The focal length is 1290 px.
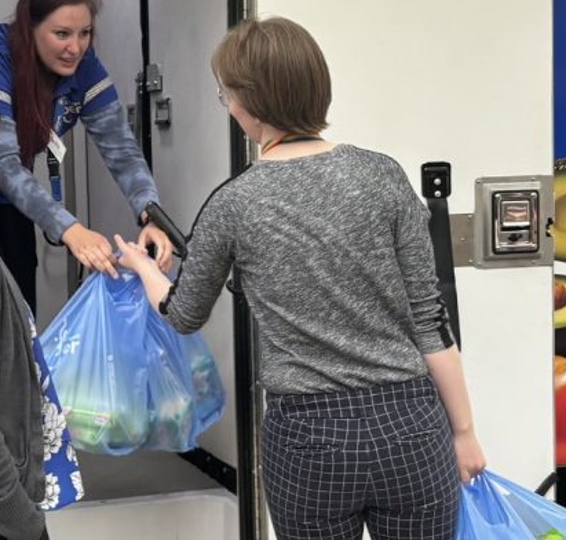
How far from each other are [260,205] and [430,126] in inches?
45.5

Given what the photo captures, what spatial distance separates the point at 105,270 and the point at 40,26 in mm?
712

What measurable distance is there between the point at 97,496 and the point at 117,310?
956 millimetres

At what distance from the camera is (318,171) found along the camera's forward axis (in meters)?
2.21

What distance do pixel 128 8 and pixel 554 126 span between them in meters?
1.74

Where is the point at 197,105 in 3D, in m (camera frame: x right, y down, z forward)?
(-0.25, -0.49, 3.83)

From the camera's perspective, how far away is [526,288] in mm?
3353

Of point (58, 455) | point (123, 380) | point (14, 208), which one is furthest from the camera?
point (14, 208)

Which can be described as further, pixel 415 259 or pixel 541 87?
pixel 541 87

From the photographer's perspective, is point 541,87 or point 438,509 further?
point 541,87

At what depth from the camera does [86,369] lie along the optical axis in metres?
3.02

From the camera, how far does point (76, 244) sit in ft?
10.1

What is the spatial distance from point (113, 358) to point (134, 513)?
2.16ft

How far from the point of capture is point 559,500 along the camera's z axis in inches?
137

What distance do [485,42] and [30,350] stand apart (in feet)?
5.51

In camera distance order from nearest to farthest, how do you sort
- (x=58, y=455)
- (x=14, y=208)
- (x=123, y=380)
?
(x=58, y=455), (x=123, y=380), (x=14, y=208)

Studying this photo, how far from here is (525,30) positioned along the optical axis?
330cm

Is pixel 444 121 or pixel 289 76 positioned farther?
pixel 444 121

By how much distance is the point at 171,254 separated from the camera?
122 inches

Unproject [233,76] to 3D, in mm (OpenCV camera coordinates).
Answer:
(-86, -336, 2244)

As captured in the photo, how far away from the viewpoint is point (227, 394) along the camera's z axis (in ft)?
12.4

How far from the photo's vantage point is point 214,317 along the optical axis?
3.89 meters

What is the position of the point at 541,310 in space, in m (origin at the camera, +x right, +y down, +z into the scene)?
(0.67, 0.11, 3.37)
